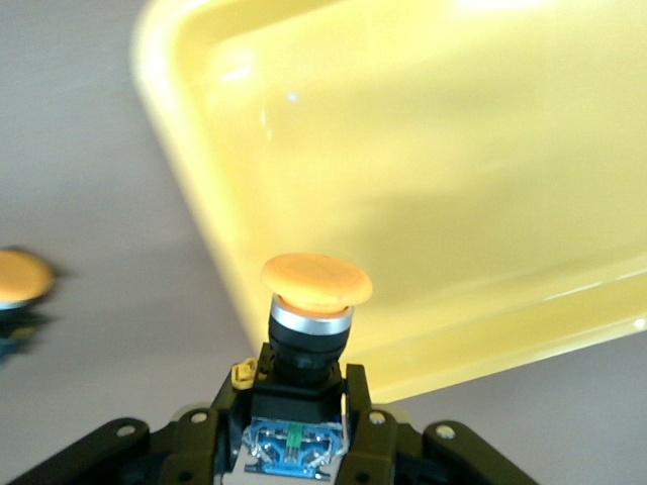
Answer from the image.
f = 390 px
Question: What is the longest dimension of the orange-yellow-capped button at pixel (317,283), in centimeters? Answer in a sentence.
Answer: The estimate for the length of the orange-yellow-capped button at pixel (317,283) is 3.9 cm.

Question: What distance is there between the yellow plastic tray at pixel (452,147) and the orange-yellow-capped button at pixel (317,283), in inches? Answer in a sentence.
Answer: The yellow plastic tray at pixel (452,147) and the orange-yellow-capped button at pixel (317,283) are 5.7 in apart.

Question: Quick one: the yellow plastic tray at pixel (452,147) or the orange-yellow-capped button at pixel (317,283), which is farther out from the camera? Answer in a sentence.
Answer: Of the two, the orange-yellow-capped button at pixel (317,283) and the yellow plastic tray at pixel (452,147), the farther is the yellow plastic tray.

